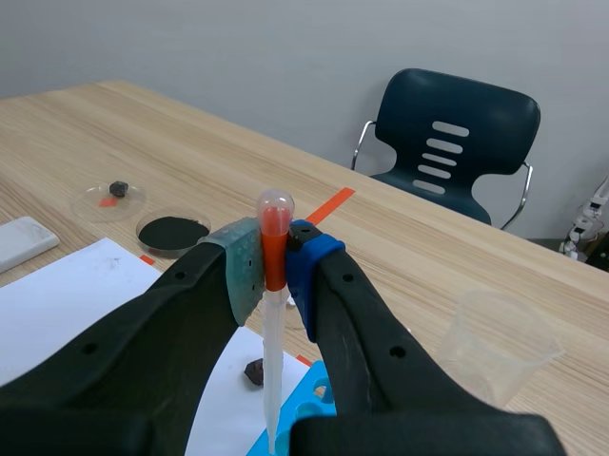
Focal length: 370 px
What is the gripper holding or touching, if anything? It is holding a clear plastic dropper with an orange-red band around it.
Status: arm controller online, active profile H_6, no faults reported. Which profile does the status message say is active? The active profile is H_6.
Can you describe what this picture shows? A black gripper holds a plastic dropper over a wooden table with white paper, shallow clear dishes, dark lumps, a blue holder and a clear cup, with a dark chair behind the table.
Looking at this photo, what's the depth of the black-powder dish at pixel column 172, row 231 in inches? No need to be exact. Number only. 19
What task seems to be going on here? Handling lab items on a table
